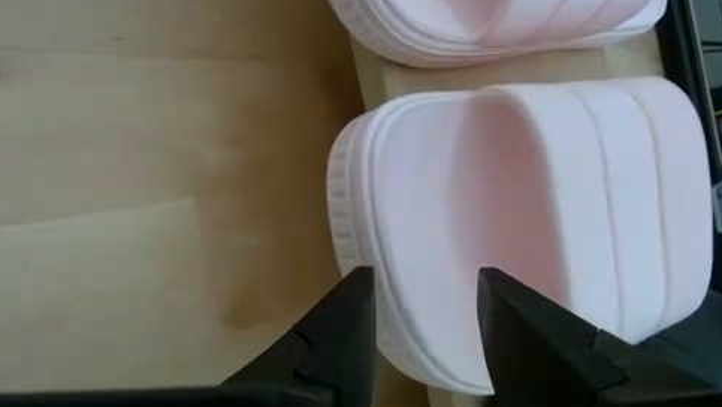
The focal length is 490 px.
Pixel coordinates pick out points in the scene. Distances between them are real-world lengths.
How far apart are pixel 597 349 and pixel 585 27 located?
162mm

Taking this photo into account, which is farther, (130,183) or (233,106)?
(233,106)

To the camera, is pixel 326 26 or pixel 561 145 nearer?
pixel 561 145

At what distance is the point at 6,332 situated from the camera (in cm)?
12.6

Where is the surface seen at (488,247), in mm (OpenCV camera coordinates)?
(41, 14, 153)

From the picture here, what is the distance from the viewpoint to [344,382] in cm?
6.4

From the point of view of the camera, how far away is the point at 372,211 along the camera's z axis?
0.439 ft

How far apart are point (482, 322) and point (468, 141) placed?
6.9cm

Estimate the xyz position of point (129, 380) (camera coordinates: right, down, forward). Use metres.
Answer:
(-0.067, 0.051, 0.142)

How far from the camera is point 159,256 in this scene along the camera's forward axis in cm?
15.2

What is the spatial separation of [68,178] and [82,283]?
30 millimetres

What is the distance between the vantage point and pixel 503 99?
0.149 m

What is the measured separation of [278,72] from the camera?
18.8cm

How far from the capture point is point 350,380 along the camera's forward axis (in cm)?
6.8

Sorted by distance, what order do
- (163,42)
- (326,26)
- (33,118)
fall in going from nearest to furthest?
(33,118), (163,42), (326,26)

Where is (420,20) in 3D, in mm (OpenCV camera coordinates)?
(20, -60, 158)

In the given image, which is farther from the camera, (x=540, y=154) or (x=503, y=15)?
(x=503, y=15)

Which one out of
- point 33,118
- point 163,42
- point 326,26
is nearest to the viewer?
point 33,118

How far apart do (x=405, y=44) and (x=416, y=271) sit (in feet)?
0.257

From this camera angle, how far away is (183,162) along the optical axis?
16.0 centimetres

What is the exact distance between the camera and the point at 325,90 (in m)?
0.202

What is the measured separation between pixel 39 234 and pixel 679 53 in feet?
1.916

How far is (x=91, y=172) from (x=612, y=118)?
163 mm
